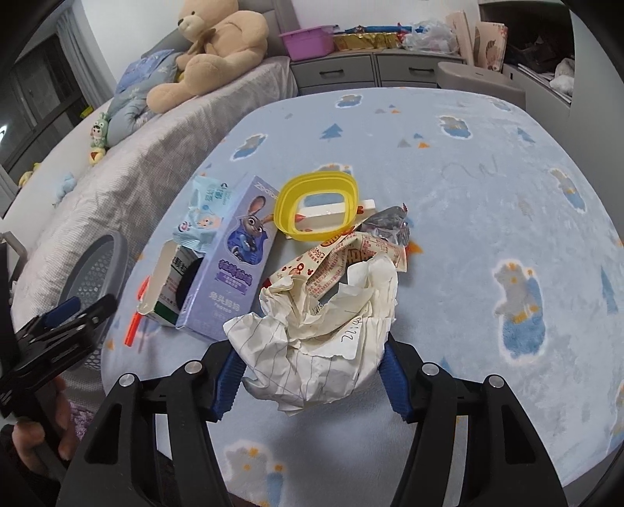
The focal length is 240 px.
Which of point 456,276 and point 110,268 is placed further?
point 110,268

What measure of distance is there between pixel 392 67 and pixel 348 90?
76.5 cm

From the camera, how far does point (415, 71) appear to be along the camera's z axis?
830mm

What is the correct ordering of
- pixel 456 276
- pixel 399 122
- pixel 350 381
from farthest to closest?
pixel 399 122 > pixel 456 276 > pixel 350 381

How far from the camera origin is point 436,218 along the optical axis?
19.8cm

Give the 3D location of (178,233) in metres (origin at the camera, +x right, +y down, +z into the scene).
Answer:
(-0.128, -0.026, 0.203)

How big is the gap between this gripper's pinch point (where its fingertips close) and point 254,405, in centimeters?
8.0

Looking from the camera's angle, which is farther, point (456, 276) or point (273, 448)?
point (456, 276)

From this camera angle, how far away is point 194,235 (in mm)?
204

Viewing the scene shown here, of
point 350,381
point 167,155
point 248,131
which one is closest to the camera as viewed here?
point 350,381

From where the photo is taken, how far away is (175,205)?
1.088ft

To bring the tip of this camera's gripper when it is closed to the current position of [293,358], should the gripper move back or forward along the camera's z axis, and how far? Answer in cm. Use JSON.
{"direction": "back", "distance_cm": 3.3}

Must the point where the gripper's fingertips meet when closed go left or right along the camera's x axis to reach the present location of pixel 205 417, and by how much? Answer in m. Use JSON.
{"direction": "left", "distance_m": 0.035}

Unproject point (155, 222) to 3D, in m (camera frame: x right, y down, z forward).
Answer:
(-0.439, -0.110, 0.559)

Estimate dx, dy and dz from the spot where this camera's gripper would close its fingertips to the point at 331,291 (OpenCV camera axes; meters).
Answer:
(0.013, -0.013, 0.053)

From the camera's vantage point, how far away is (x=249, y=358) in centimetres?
8.7

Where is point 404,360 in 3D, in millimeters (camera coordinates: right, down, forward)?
(35, 38, 81)

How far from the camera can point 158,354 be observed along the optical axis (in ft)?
0.610

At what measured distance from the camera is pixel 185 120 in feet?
1.942

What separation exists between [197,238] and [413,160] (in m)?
0.255

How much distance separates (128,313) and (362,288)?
11.06 inches

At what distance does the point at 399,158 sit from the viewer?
0.259m

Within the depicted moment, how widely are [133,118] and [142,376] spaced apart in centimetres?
156.4

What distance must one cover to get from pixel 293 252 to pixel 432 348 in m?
0.140

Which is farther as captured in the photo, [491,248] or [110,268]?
[110,268]

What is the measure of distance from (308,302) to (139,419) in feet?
0.286

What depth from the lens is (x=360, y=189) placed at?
0.794ft
